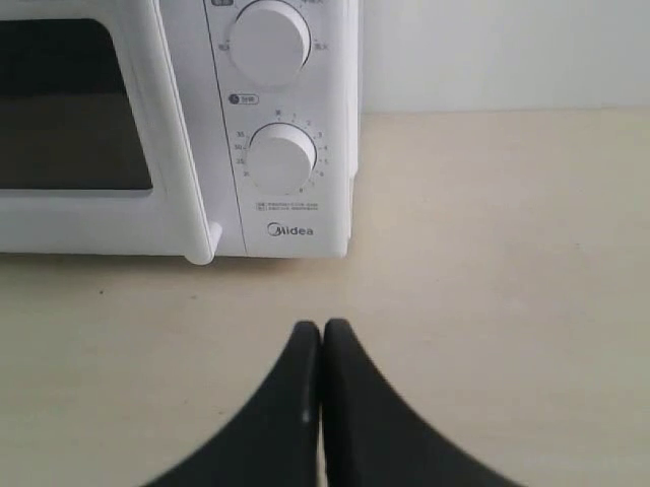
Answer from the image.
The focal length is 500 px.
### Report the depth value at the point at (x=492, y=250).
Around 41.6 centimetres

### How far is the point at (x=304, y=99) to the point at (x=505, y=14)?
Around 37.1 centimetres

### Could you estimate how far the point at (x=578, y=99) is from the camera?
Around 61.9 centimetres

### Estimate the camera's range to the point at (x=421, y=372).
Around 31.8 centimetres

